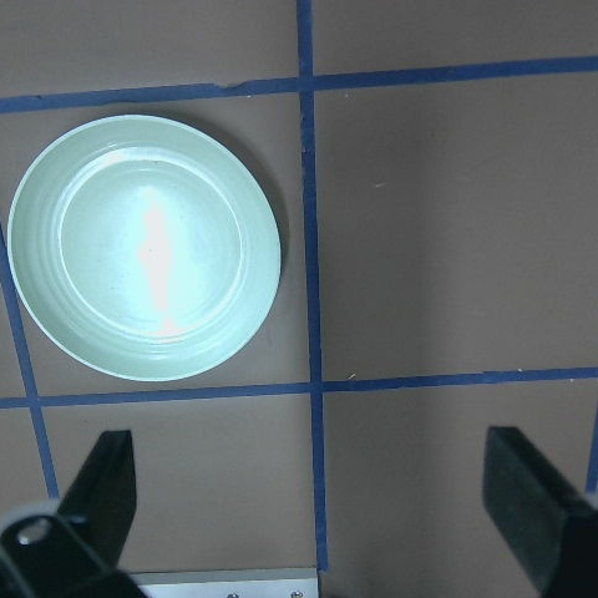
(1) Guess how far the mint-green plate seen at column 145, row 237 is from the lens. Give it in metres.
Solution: 0.435 metres
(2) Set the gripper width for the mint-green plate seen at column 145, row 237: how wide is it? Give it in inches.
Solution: 7.7 inches
